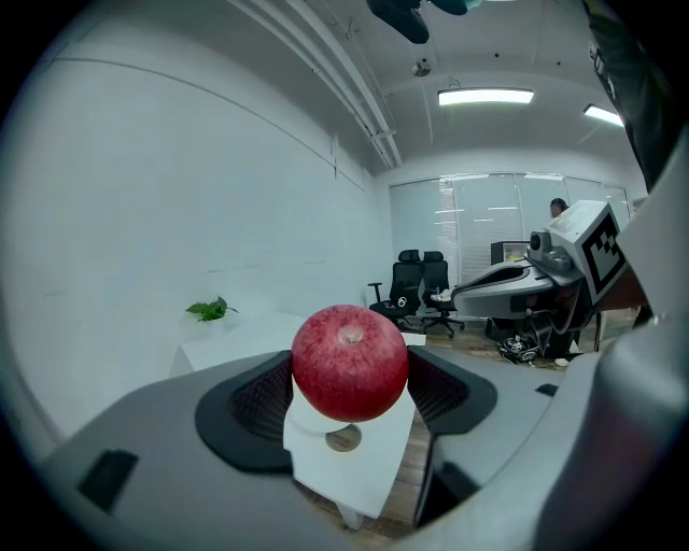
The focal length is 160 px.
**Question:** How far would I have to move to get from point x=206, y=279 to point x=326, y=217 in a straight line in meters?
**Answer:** 1.1 m

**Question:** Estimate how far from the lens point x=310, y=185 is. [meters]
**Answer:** 1.3 m

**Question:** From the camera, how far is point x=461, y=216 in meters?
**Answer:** 2.1 m

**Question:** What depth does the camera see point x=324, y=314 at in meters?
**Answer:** 0.1 m

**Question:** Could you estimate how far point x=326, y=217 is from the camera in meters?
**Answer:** 1.5 m

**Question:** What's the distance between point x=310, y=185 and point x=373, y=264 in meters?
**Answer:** 1.5 m

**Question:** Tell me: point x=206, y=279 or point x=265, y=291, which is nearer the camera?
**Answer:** point x=206, y=279

